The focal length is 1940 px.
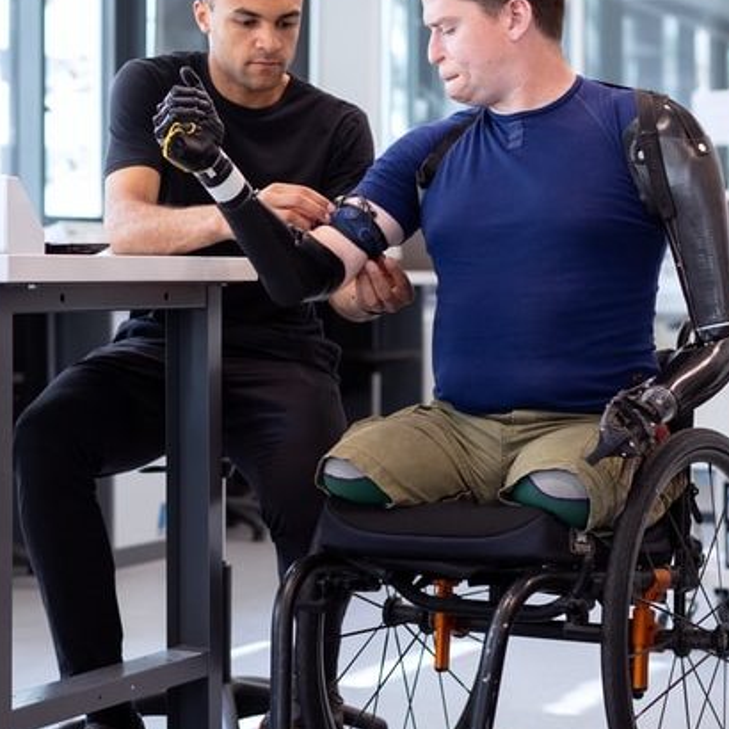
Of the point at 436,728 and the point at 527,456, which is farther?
the point at 436,728

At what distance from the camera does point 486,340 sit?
241 centimetres

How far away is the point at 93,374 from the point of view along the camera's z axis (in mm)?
2800

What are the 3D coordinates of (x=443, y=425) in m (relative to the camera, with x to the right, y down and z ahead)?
(0.10, 0.08, 2.41)

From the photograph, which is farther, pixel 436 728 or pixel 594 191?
pixel 436 728

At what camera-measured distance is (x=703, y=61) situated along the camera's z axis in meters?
8.51

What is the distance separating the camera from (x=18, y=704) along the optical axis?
2.33 meters

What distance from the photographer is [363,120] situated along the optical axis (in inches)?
120

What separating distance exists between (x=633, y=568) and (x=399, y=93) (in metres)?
6.31

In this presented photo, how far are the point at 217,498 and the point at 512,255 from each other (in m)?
0.59

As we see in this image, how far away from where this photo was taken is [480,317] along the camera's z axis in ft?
7.89

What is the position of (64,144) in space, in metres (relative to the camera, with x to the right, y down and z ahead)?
(-0.99, -0.72, 6.38)

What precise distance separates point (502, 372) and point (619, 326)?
154 millimetres

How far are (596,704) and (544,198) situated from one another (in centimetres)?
132

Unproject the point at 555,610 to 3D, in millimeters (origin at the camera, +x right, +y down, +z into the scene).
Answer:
(219, 282, 2236)

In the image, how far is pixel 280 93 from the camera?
3.01 meters

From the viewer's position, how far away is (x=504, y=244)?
93.8 inches

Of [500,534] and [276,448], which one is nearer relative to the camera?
[500,534]

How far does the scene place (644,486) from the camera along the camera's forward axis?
2180 mm

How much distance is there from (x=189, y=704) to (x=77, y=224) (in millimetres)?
2917

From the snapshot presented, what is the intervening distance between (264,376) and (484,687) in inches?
31.6
